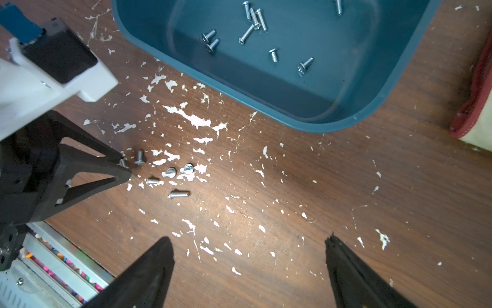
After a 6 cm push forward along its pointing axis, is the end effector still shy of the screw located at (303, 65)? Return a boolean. true
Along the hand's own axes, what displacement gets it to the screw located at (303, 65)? right by 5.6 cm / up by 8.1 cm / forward by 13.1 cm
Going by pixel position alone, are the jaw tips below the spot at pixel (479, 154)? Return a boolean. true
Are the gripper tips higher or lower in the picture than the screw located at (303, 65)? lower
